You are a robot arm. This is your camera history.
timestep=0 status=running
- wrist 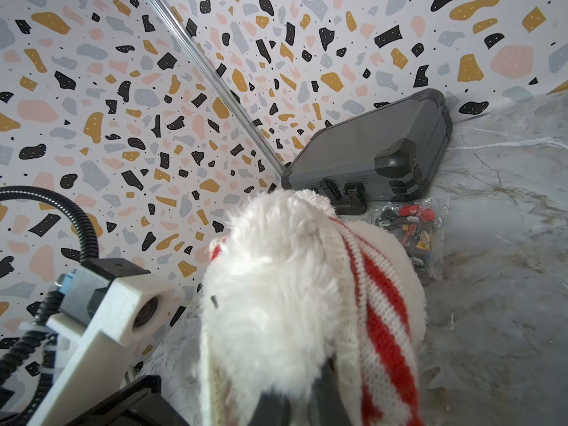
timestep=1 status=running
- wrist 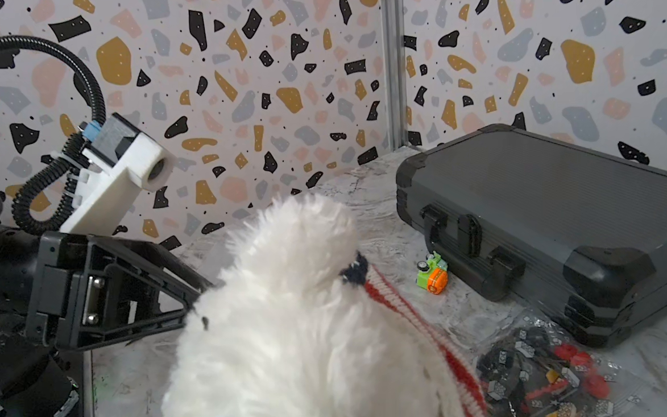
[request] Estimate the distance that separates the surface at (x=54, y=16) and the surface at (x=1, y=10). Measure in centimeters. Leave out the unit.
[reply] 6.6
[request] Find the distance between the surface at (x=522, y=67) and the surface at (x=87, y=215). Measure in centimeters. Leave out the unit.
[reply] 66.3
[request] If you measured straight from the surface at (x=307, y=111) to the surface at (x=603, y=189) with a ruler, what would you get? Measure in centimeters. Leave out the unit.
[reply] 53.9
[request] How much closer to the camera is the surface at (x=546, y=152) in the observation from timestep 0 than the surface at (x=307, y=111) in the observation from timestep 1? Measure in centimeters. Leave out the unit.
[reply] 52.6
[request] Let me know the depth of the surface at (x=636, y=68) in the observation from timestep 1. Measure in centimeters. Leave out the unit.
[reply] 54.8
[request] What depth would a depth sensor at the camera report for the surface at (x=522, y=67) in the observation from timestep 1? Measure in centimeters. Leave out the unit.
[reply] 66.9
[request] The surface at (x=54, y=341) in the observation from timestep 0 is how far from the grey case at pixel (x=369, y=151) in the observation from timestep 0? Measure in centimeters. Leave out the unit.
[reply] 41.7
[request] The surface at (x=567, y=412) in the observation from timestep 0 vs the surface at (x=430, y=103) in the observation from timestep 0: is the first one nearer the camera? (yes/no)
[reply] yes
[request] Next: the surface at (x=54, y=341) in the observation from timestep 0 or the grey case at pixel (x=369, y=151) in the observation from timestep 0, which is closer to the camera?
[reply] surface at (x=54, y=341) in the observation from timestep 0
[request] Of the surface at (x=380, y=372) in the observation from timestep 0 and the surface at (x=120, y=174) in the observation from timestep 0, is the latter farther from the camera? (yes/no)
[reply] yes
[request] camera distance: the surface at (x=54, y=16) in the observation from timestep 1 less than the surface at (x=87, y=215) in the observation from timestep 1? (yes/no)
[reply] no
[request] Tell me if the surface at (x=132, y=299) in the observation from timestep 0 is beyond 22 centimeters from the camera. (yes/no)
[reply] no
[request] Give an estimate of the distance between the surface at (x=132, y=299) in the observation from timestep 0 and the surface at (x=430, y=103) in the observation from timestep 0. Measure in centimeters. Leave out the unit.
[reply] 48.4
